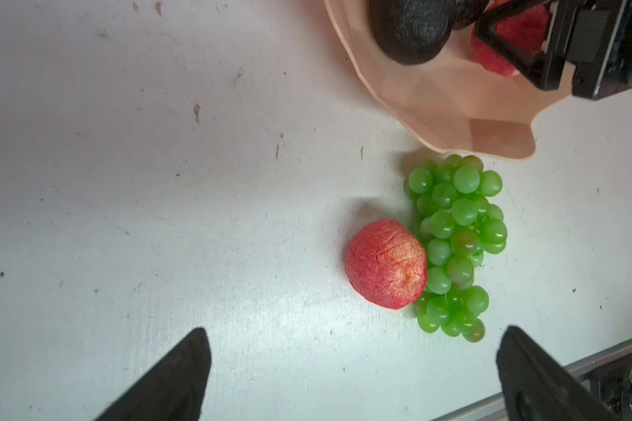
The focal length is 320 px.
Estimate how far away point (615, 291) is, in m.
0.413
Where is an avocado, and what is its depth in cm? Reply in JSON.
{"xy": [411, 0], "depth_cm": 21.9}
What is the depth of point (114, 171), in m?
0.186
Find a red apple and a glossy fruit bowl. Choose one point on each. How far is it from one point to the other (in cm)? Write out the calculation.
Red apple: pixel (385, 258), depth ≈ 21.1 cm
Glossy fruit bowl: pixel (468, 109), depth ≈ 28.3 cm
Gap across the image ≈ 13.2 cm
Depth gap = 28.3 - 21.1 = 7.2 cm
Total distance = sqrt(gap across the image^2 + depth gap^2) = sqrt(13.2^2 + 7.2^2) = 15.0 cm
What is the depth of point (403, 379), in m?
0.266
